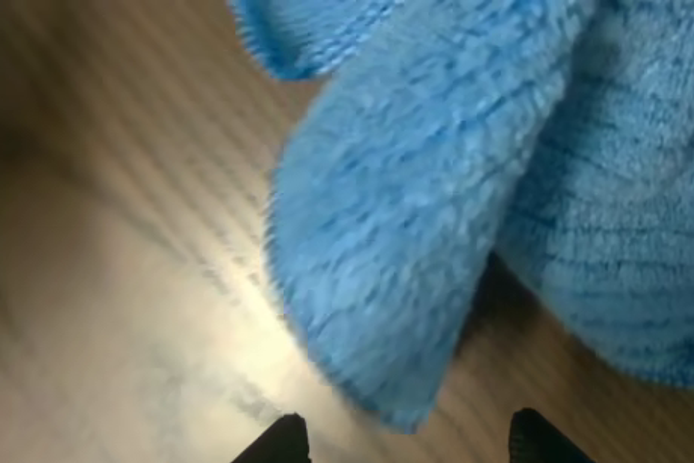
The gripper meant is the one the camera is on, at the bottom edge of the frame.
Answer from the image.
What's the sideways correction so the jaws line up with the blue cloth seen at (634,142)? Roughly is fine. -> Should be 6 cm to the right.
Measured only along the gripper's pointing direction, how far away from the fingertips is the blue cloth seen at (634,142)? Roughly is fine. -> I'd say 5 cm.
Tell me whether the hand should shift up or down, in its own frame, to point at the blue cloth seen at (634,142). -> Move the gripper up.
